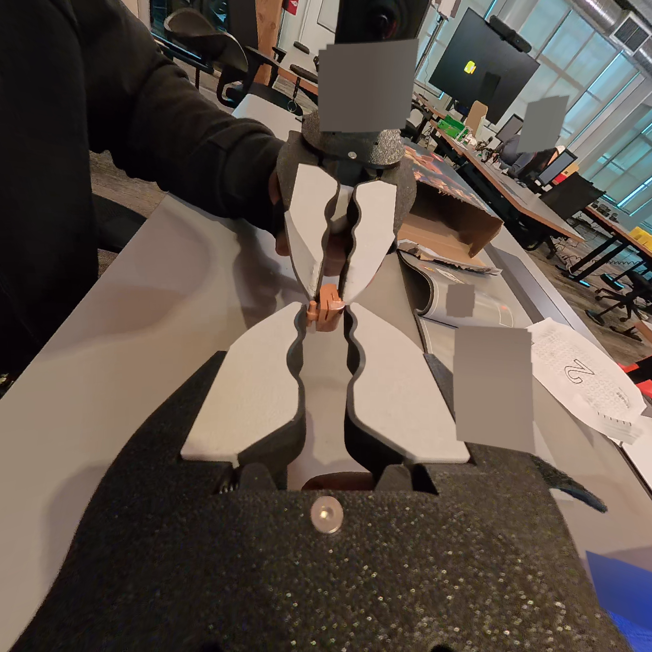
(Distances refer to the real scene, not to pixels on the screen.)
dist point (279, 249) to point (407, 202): 9.8 cm
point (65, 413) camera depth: 14.8 cm
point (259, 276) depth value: 27.2 cm
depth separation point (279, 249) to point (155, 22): 264.7 cm
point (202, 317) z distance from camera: 21.9 cm
